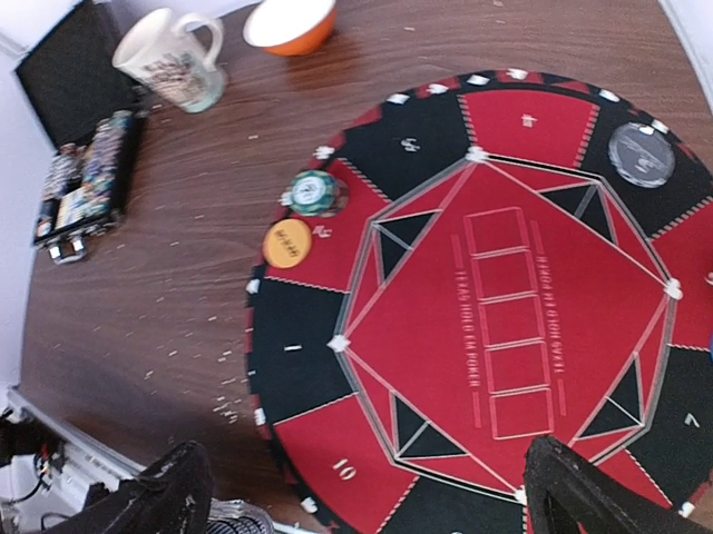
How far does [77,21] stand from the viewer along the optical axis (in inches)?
15.69

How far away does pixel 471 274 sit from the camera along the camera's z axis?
29.7 centimetres

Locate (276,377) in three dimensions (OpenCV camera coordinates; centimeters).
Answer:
(-7.9, 10.5, 33.4)

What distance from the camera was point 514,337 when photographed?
27.4 centimetres

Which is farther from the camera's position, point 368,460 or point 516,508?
point 368,460

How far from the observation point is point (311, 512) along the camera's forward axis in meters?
0.292

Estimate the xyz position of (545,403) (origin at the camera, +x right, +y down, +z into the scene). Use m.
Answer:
(0.140, 0.107, 0.254)

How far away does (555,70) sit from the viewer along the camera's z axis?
0.313m

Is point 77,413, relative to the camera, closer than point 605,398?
No

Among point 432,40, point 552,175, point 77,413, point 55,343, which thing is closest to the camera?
point 552,175

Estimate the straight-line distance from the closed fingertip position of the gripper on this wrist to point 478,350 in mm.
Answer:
210

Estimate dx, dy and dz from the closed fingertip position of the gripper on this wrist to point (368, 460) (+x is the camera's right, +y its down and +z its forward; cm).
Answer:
(0.4, 11.0, 19.6)

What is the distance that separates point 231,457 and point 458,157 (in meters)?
0.365

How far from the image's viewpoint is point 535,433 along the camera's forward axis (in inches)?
9.88

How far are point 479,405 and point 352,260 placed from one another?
164 millimetres

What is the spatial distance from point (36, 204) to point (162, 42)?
59.5 cm

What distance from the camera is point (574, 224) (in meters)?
0.277

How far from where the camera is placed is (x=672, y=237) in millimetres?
243

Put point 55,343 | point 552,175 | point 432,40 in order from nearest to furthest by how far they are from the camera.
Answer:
point 552,175
point 432,40
point 55,343

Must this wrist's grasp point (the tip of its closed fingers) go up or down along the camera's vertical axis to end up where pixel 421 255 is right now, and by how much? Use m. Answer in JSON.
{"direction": "up", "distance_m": 0.062}

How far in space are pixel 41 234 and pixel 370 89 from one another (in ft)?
2.117

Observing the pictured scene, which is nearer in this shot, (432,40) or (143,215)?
(432,40)

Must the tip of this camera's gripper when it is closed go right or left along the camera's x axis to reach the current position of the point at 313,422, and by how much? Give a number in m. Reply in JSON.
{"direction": "left", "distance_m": 0.044}

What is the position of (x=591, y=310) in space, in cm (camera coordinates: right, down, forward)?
(17.9, 3.7, 25.8)

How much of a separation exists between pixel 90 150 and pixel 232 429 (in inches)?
19.47

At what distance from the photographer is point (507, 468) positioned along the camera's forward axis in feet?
0.822

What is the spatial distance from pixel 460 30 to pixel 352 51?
0.424 ft
